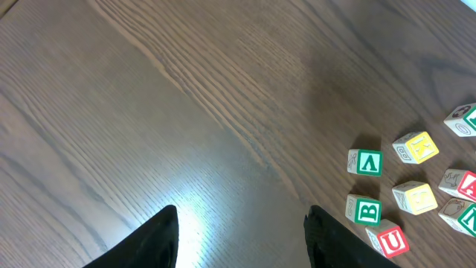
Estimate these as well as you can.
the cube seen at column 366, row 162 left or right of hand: right
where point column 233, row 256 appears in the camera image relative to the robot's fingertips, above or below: below
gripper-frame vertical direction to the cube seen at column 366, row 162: down
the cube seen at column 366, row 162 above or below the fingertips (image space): above
